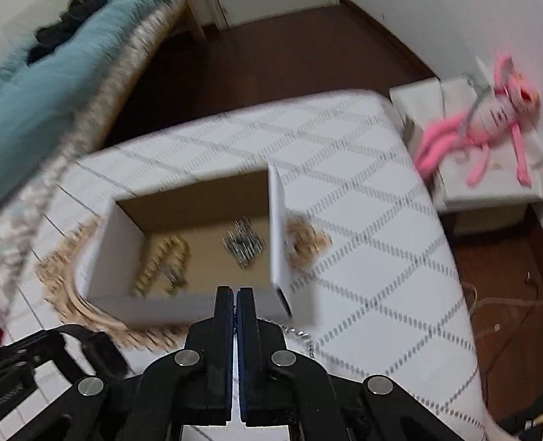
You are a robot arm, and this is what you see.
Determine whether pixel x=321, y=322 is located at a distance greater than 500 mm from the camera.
no
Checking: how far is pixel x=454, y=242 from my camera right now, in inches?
27.8 in
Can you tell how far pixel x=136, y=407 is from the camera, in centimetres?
5.8 cm
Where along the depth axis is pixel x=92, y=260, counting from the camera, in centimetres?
25.4 cm
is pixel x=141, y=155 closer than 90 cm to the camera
yes
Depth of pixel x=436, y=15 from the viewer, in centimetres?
80.3 cm
